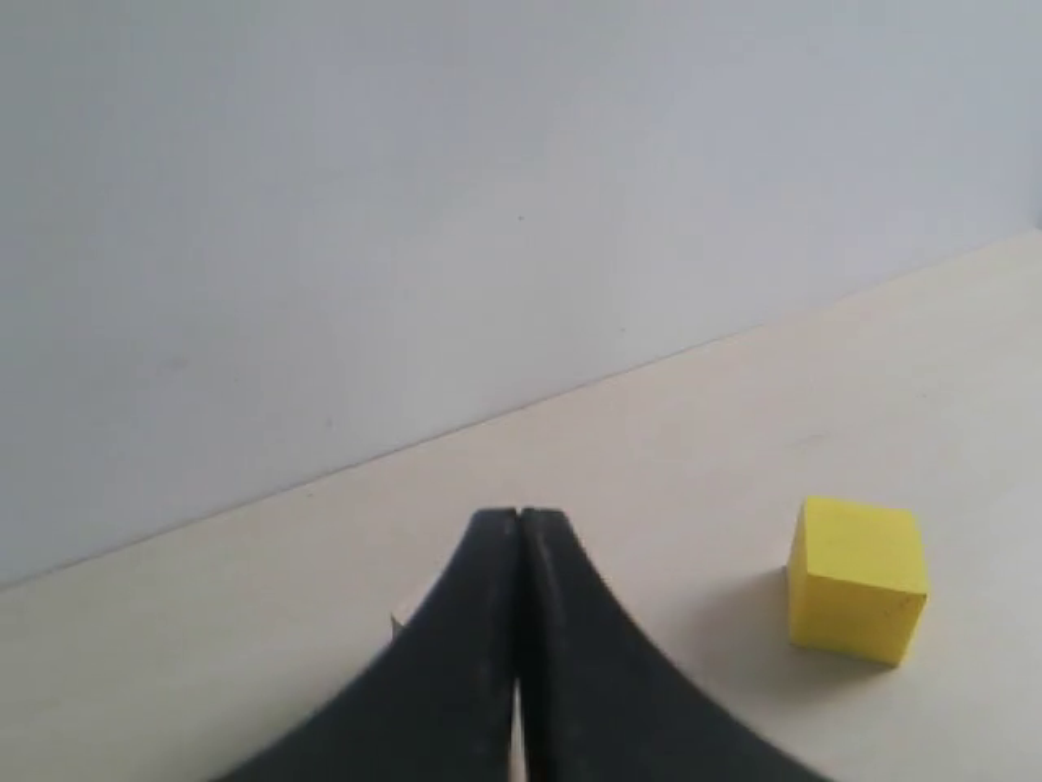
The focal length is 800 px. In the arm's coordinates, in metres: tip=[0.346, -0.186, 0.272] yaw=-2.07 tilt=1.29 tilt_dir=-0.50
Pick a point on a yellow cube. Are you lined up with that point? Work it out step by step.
Yellow cube: at (858, 587)
Going straight down, the gripper lands: below the image
Error right in the image ≈ 0.174 m
Error up in the image ≈ 0.190 m
Image right, in the arm's axes = (cos(yaw), sin(yaw)) = (cos(-2.07), sin(-2.07)) = (-0.479, -0.878)
Image up, in the arm's axes = (-sin(yaw), cos(yaw)) = (0.878, -0.479)
Move = error right × image right + error up × image up = 0.174 × (-0.479, -0.878) + 0.190 × (0.878, -0.479) = (0.083, -0.244) m
Goal = tip + move = (0.346, -0.186) + (0.083, -0.244) = (0.429, -0.430) m
Length of the move = √(0.083² + (-0.244)²) = 0.258 m
Lined up (within 0.02 m)? 0.258 ≥ 0.02, so no
